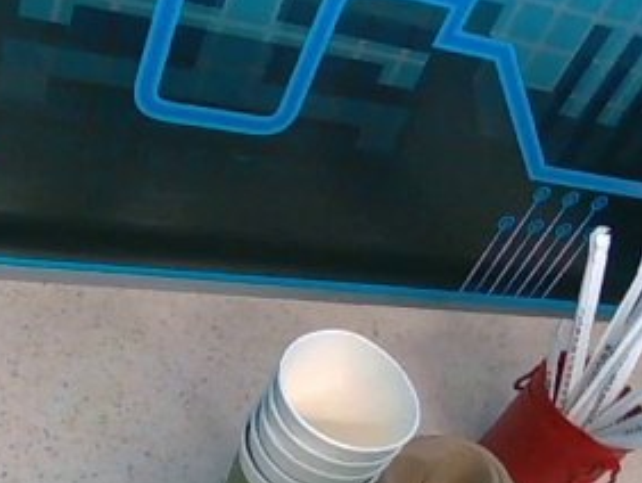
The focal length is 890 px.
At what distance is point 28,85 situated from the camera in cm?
63.9

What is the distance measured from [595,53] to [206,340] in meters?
0.404

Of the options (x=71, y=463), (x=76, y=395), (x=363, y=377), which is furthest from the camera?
(x=76, y=395)

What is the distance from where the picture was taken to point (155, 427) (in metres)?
0.649

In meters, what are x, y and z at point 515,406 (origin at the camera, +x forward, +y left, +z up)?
(0.705, -0.156, -0.133)

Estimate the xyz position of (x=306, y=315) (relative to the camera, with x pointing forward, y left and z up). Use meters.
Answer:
(0.805, 0.014, -0.068)

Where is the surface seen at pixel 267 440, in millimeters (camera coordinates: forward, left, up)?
(502, 31, -115)

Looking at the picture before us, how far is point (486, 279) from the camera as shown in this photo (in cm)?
93.9

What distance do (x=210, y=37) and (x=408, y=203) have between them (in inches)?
10.24

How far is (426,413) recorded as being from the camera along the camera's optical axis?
768 millimetres

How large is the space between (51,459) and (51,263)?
201mm

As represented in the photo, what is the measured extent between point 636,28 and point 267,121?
1.036 ft

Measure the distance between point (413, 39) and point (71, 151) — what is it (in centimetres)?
27.6

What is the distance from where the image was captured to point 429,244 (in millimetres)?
876

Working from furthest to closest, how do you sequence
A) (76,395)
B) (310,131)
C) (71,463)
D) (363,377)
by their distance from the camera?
(310,131), (76,395), (71,463), (363,377)

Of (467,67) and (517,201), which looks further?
(517,201)

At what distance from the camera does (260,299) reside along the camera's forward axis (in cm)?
79.7

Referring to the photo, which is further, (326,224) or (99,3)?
(326,224)

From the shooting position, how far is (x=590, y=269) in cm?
69.3

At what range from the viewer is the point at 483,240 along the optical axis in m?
0.894

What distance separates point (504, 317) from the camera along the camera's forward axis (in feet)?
3.013

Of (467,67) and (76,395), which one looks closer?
(76,395)

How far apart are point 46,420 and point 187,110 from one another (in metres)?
0.256
